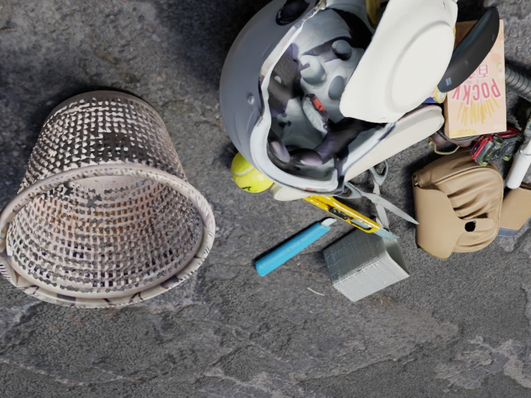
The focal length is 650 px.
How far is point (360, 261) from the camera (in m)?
1.058
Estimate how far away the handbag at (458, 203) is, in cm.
106.8
